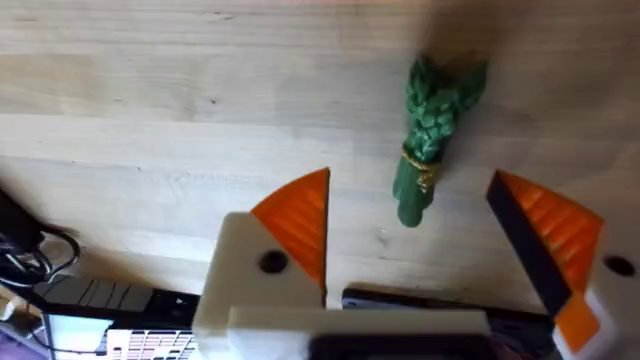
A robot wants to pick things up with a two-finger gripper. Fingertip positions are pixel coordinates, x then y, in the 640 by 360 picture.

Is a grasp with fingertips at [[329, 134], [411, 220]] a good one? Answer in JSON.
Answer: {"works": false, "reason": "slips"}

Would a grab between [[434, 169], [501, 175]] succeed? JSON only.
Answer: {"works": false, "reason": "finger_hits_object"}

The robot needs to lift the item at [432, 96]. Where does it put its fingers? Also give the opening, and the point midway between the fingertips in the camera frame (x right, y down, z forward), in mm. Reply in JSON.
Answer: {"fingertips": [[383, 134], [463, 149]], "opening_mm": 43, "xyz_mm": [57, -23, 198]}

